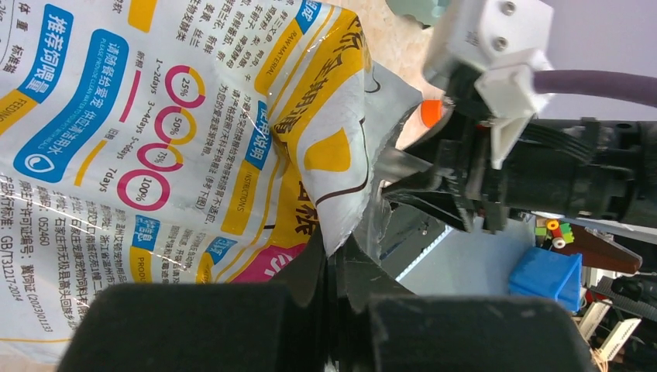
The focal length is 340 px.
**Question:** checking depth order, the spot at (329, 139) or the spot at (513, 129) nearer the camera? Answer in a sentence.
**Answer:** Of the spot at (329, 139) and the spot at (513, 129), the camera is closer to the spot at (329, 139).

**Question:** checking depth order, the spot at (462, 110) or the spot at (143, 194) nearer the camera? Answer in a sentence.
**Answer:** Of the spot at (462, 110) and the spot at (143, 194), the camera is closer to the spot at (462, 110).

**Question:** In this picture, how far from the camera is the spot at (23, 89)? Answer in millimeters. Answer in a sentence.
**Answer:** In this image, the depth of the spot at (23, 89) is roughly 156mm.

